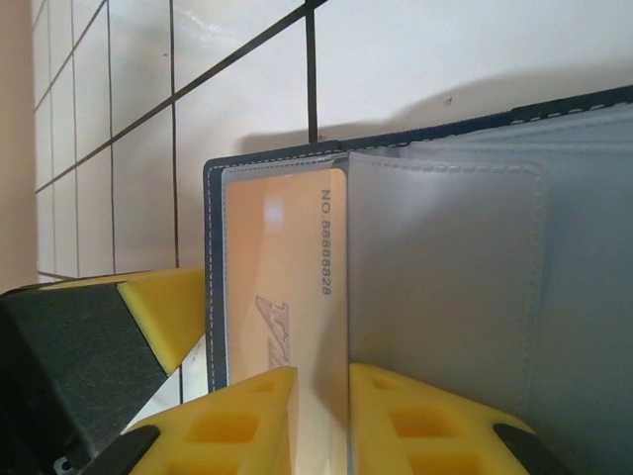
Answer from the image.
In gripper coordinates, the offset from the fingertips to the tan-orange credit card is 0 inches left, 1 inch up and 1 inch forward.
